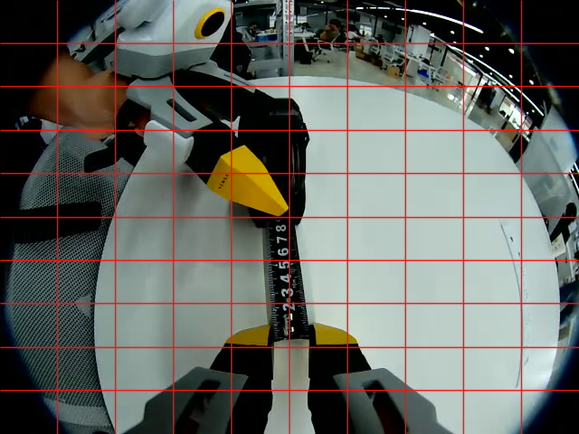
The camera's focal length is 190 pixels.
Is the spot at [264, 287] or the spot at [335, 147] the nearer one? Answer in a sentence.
The spot at [264, 287] is the nearer one.
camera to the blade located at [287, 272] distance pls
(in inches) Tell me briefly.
Close to 4.8 inches.
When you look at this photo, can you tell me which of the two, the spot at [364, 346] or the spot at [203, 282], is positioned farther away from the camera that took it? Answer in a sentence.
It's the spot at [203, 282].
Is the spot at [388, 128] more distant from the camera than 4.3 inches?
Yes.
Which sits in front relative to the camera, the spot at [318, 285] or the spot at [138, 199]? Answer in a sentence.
The spot at [318, 285] is closest.
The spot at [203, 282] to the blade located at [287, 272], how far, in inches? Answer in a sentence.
My estimate is 2.9 inches.
